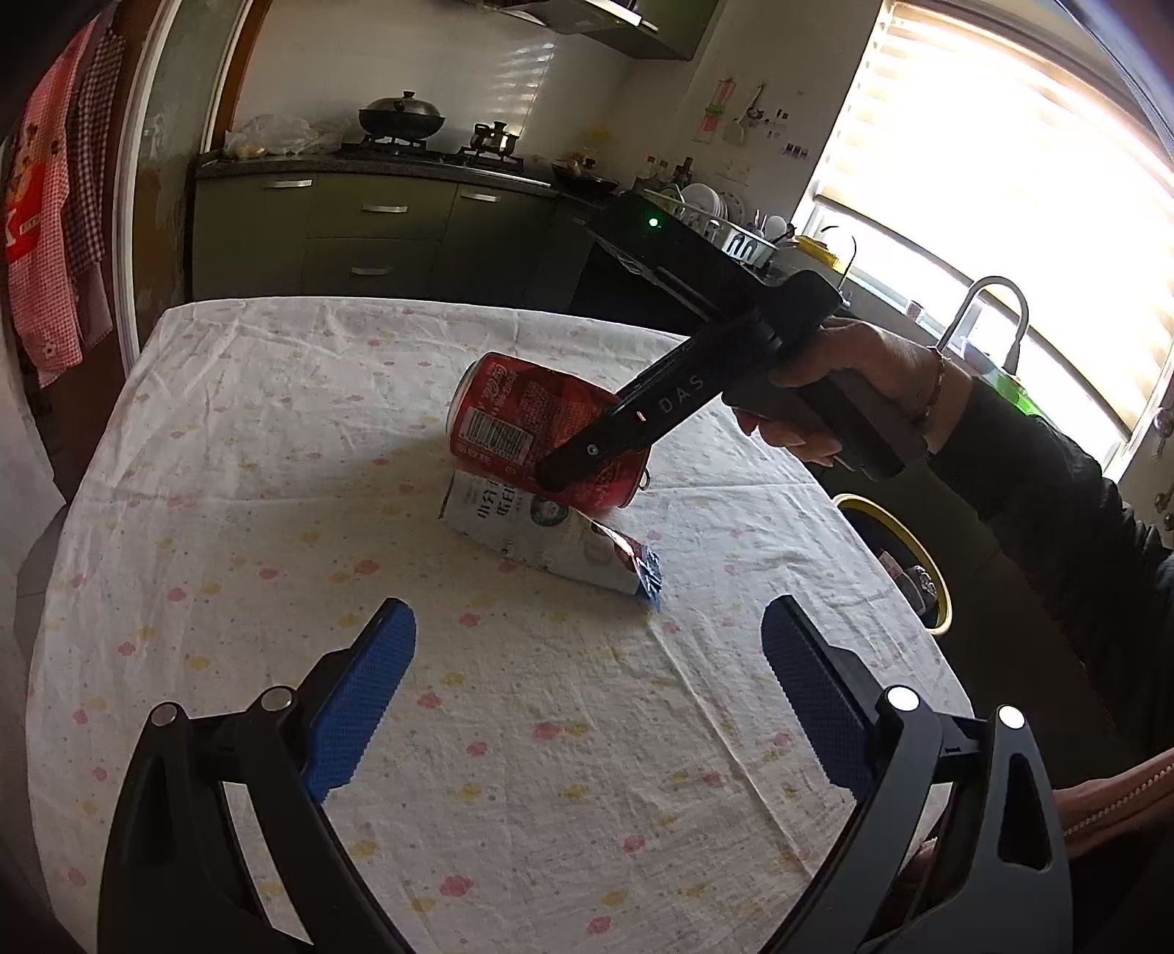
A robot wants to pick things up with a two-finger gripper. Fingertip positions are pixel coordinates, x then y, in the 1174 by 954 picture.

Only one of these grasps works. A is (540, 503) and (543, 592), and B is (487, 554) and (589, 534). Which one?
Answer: A

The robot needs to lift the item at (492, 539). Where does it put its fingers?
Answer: [[597, 613], [602, 517]]

